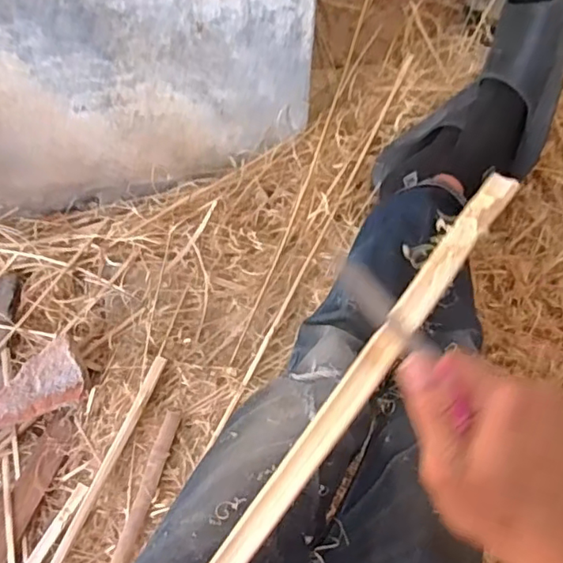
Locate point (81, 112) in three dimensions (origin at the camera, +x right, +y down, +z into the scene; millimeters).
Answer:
(-295, -229, 904)

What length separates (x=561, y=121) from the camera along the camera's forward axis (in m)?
1.040

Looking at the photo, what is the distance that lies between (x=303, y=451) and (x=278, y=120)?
28.64 inches

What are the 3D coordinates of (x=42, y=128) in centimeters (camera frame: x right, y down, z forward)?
(-36.0, -21.2, 91.9)

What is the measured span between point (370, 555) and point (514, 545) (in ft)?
0.860

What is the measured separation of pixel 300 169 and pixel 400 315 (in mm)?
697

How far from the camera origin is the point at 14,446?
32.59 inches

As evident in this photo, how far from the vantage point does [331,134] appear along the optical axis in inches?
39.78

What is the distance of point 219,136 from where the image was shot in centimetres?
98.4

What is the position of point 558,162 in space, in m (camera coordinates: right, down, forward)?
(0.451, -0.174, 1.015)

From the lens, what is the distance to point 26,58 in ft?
2.685

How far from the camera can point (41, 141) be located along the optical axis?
0.937 m

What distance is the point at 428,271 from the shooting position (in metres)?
0.353

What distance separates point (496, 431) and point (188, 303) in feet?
2.292

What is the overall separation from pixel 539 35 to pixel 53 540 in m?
0.955

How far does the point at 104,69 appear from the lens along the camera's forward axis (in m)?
0.856

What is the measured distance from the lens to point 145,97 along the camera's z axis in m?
0.903
